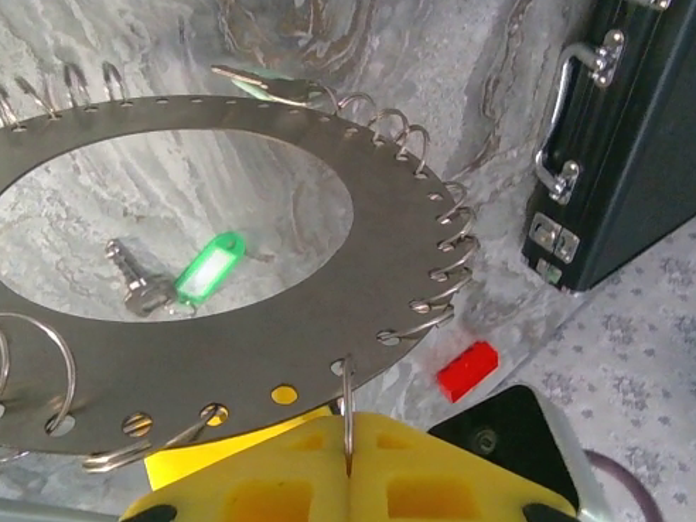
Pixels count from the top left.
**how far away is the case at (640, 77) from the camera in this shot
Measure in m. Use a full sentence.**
The camera is separated from the case at (640, 77) by 0.331 metres.

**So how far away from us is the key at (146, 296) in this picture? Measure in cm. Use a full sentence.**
Relative to the camera, the key at (146, 296) sits at a depth of 28.1 centimetres.

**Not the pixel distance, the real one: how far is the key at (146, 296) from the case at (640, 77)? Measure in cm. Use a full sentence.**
As the crow flies, the key at (146, 296) to the case at (640, 77) is 31.1 centimetres.

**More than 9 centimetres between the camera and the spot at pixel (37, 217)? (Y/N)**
Y.

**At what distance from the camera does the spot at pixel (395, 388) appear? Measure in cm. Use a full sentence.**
The camera is separated from the spot at pixel (395, 388) by 52.5 centimetres.

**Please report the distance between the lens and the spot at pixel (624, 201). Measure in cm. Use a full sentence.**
The range from the camera to the spot at pixel (624, 201) is 39.7 centimetres.

